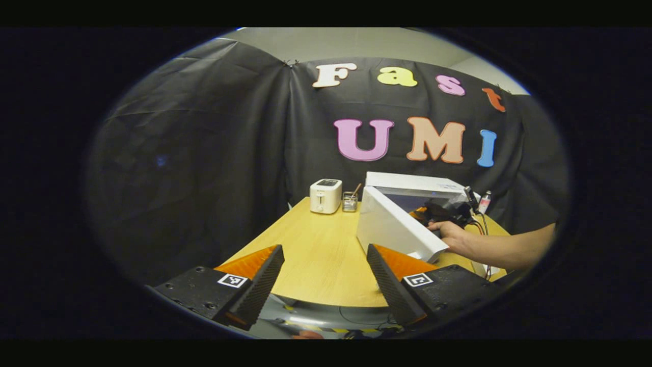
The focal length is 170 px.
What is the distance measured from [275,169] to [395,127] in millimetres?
739

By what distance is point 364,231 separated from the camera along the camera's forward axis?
0.501m

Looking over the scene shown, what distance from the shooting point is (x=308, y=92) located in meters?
0.820

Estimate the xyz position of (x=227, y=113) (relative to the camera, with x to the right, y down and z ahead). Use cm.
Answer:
(-43.9, -37.3, 55.9)

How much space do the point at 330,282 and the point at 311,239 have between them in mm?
238

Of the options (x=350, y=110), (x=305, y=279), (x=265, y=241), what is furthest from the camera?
(x=350, y=110)

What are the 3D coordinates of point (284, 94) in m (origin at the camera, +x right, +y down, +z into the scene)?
(-0.250, -0.639, 0.814)

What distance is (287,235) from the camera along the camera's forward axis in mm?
612

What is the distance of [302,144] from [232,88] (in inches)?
21.95

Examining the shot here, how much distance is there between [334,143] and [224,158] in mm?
586

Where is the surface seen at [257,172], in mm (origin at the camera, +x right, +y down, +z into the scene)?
(-364, -93, 803)

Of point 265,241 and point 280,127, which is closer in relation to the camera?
point 265,241

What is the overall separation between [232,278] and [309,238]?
0.555 metres

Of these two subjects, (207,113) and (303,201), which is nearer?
(207,113)

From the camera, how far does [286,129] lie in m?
0.929

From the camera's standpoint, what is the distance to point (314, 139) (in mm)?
910

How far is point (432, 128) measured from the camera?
698 millimetres

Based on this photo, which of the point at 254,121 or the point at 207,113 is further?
the point at 254,121

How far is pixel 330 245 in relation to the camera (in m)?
0.547

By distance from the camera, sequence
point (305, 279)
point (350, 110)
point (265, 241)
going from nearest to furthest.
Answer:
point (305, 279) → point (265, 241) → point (350, 110)

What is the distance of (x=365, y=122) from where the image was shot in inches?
31.62

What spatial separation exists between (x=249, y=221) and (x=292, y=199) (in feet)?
1.233

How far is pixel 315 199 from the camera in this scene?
2.436 ft
